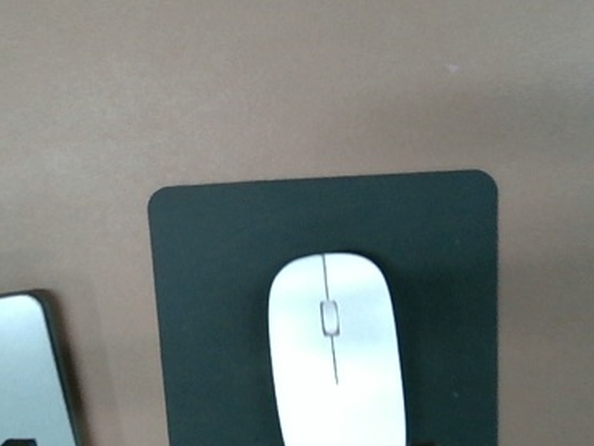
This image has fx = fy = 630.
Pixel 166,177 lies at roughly 297 mm from the camera.
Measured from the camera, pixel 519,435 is 304 mm away.
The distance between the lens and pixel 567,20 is 279 mm.
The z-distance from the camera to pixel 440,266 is 294 mm.
